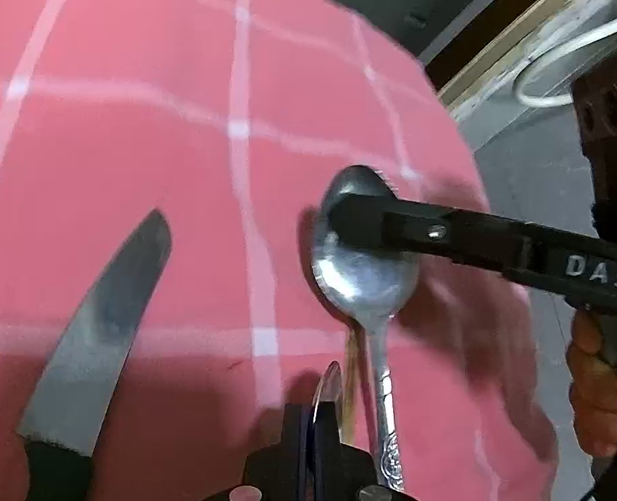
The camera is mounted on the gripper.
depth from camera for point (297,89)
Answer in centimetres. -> about 22.0 cm
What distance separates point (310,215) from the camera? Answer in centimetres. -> about 18.0 cm
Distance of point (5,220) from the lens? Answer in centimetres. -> about 10.8 cm
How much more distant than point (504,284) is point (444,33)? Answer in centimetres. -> about 73.5 cm
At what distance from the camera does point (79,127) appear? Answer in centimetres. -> about 13.7 cm
